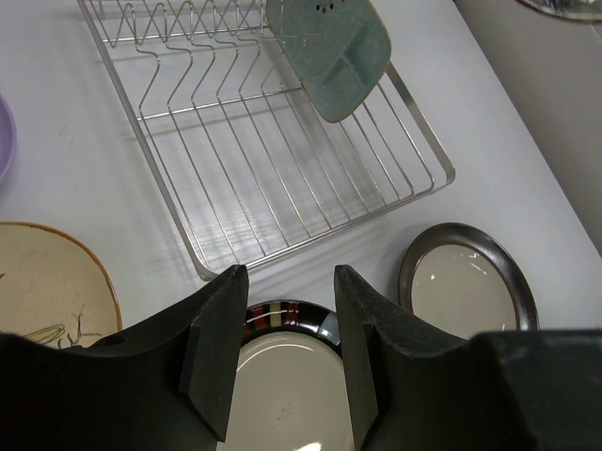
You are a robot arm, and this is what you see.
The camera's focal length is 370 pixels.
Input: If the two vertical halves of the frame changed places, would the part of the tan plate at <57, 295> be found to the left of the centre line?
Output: no
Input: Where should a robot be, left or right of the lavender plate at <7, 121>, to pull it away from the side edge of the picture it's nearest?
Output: right
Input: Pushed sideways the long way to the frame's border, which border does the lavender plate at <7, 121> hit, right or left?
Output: right
